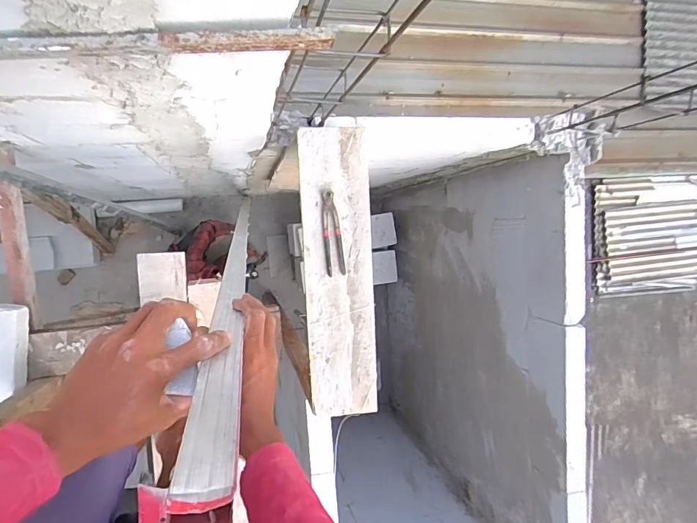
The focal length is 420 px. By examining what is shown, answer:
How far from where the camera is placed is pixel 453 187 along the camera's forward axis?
2.15 metres

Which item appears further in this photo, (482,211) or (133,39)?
(482,211)

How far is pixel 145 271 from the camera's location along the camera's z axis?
1.01 metres

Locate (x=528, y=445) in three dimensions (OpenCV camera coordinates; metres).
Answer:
(0.687, 0.713, 1.722)

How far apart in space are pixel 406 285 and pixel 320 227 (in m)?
1.67

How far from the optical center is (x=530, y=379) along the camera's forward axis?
167.8 centimetres

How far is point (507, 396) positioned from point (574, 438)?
11.32 inches

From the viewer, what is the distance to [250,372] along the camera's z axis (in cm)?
45.2

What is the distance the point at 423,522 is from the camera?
2.04 metres

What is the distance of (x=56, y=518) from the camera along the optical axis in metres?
0.45

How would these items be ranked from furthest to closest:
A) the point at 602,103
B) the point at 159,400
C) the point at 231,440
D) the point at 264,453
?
1. the point at 602,103
2. the point at 264,453
3. the point at 159,400
4. the point at 231,440

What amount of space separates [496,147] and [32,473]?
5.171 ft

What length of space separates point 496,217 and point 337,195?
1002mm

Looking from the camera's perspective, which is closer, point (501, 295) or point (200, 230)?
point (501, 295)

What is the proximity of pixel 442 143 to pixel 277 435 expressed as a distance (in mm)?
1472

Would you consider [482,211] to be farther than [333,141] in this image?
Yes

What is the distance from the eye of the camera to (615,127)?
1343 mm

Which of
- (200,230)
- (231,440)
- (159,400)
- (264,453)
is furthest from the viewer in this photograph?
(200,230)

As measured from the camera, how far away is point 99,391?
31.1cm

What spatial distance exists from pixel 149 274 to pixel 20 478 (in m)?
0.80

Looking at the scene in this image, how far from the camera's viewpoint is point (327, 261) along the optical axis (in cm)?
110.5

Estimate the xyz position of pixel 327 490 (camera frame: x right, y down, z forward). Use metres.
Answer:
(-0.070, 0.703, 1.303)

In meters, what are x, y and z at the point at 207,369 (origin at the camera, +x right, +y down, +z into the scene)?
(-0.118, 0.089, 0.342)
